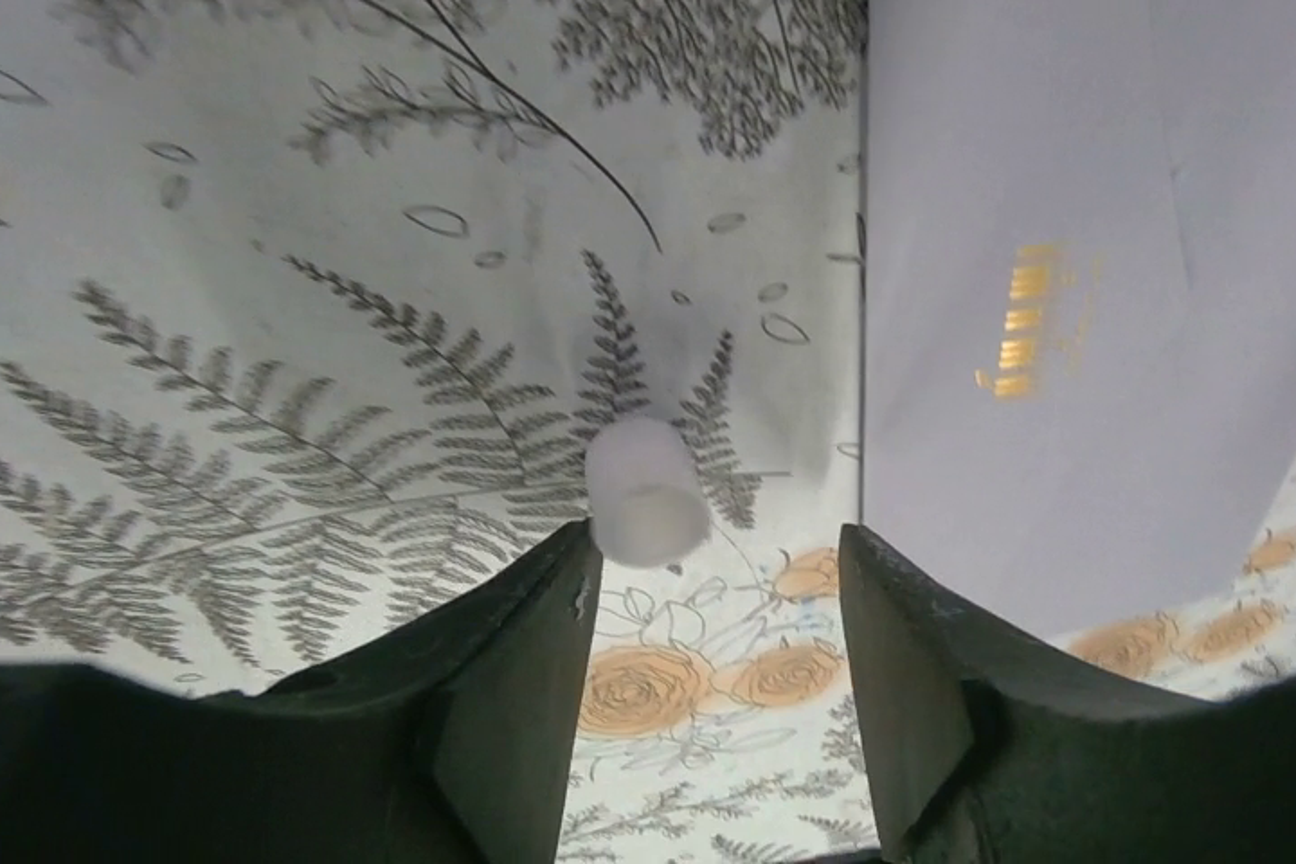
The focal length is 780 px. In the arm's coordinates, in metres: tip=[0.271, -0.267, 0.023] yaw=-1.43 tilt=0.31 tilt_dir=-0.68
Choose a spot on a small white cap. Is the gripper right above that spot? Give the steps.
Small white cap: pixel (650, 513)
Where the gripper would land: (700, 494)
Error right in the image ≈ -0.012 m
Error up in the image ≈ 0.013 m (measured in the arm's xy plane; from this camera angle, the point appears below the landing spot)
Image right, in the arm's axes = (cos(yaw), sin(yaw)) = (cos(-1.43), sin(-1.43)) = (0.140, -0.990)
Image up, in the arm's axes = (-sin(yaw), cos(yaw)) = (0.990, 0.140)
Move = error right × image right + error up × image up = -0.012 × (0.140, -0.990) + 0.013 × (0.990, 0.140) = (0.011, 0.014) m
Goal = tip + move = (0.271, -0.267) + (0.011, 0.014) = (0.282, -0.253) m
Length of the move = √(0.011² + 0.014²) = 0.018 m
Lined up (within 0.02 m)? 0.018 < 0.02, so yes
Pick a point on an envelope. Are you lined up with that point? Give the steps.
Envelope: pixel (1152, 162)
Where the gripper would land: (700, 494)
Error right in the image ≈ 0.079 m
Error up in the image ≈ 0.064 m
Image right, in the arm's axes = (cos(yaw), sin(yaw)) = (cos(-1.43), sin(-1.43)) = (0.140, -0.990)
Image up, in the arm's axes = (-sin(yaw), cos(yaw)) = (0.990, 0.140)
Move = error right × image right + error up × image up = 0.079 × (0.140, -0.990) + 0.064 × (0.990, 0.140) = (0.074, -0.069) m
Goal = tip + move = (0.271, -0.267) + (0.074, -0.069) = (0.345, -0.336) m
Length of the move = √(0.074² + (-0.069)²) = 0.101 m
Lined up (within 0.02 m)? 0.101 ≥ 0.02, so no
